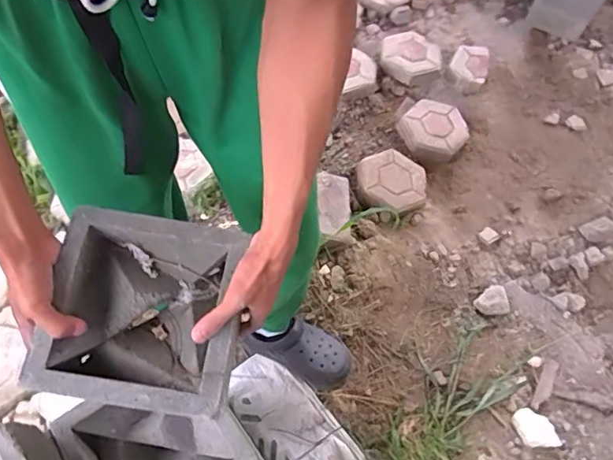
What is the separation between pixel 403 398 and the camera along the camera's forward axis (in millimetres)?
1129

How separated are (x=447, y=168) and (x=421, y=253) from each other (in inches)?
12.27

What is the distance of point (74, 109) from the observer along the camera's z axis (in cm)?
56.0

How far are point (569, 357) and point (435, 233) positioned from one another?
0.459m

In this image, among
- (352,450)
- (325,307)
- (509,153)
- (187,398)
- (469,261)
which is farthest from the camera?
(509,153)

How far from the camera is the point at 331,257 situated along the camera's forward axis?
1.295 meters

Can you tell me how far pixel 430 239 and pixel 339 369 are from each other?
53.9cm

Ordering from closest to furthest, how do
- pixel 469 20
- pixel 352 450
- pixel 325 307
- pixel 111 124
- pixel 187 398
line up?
pixel 187 398, pixel 111 124, pixel 352 450, pixel 325 307, pixel 469 20

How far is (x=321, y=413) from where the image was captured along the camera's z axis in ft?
3.651

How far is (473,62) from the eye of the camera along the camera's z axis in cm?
168.3

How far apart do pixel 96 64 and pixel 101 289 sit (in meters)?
0.242

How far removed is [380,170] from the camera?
1.439 metres

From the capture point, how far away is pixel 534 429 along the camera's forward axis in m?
1.134

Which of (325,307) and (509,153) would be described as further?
(509,153)

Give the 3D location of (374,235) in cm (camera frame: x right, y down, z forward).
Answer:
(18.4, 1.7, 135.6)

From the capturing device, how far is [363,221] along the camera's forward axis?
1.365 m

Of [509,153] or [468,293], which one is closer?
[468,293]

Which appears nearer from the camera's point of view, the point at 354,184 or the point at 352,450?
the point at 352,450

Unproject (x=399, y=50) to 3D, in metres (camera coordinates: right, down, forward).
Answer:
(0.305, -0.588, 1.651)

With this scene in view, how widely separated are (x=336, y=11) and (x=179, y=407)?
389mm

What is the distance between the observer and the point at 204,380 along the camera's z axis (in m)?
0.501

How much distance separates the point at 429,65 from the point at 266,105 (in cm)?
132.8

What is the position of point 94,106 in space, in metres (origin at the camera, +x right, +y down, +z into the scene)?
(-0.237, -0.137, 0.553)
